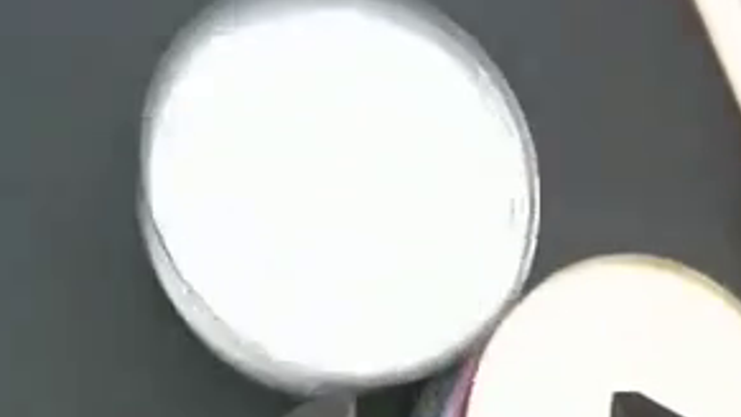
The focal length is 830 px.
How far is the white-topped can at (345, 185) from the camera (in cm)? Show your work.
Physical span ≈ 8.8 cm
Edges: (141, 185), (536, 185)
Span in pixels = 536 - 141 = 395 px
Depth = focal length · physical span / span in pixels = 830 · 8.8 / 395 = 18.5 cm
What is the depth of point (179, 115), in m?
0.172
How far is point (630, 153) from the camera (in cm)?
25.0
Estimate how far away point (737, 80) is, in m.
0.269
